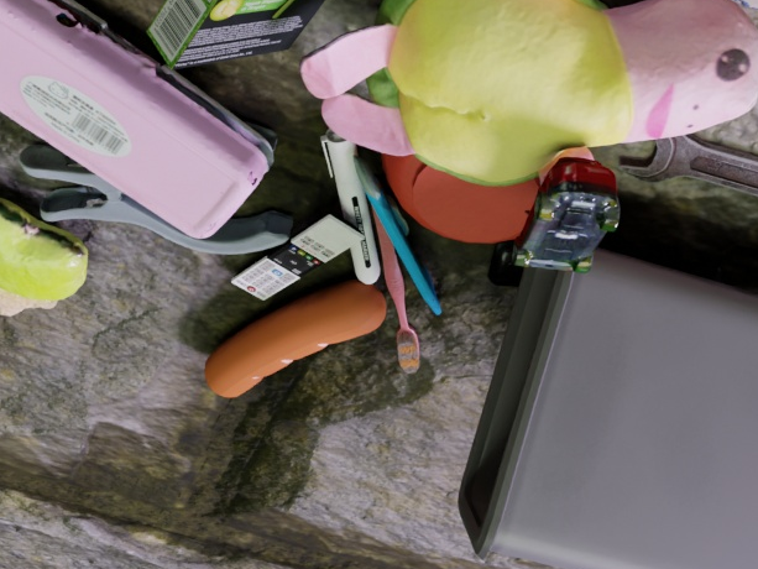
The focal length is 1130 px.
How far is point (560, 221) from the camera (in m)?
0.572
